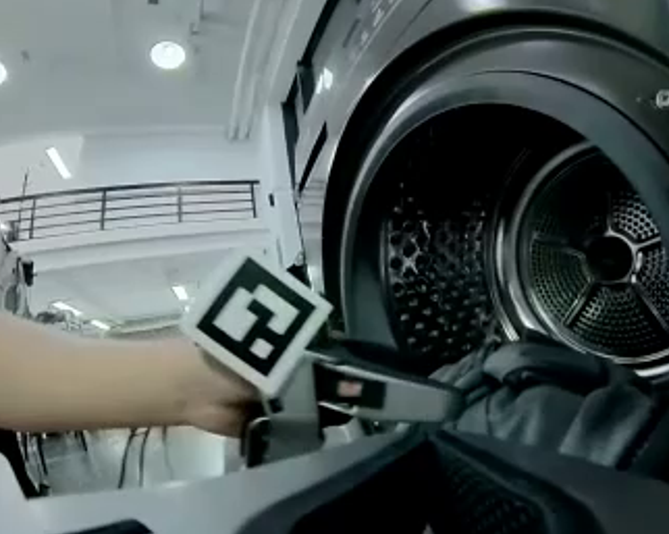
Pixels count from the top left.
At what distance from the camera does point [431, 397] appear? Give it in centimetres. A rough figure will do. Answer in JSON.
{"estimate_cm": 20}

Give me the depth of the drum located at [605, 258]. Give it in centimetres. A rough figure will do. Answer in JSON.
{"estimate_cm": 45}

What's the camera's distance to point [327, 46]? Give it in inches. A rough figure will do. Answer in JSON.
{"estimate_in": 148}

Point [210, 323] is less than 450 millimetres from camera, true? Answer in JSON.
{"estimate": true}

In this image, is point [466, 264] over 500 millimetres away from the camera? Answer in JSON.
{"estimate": true}

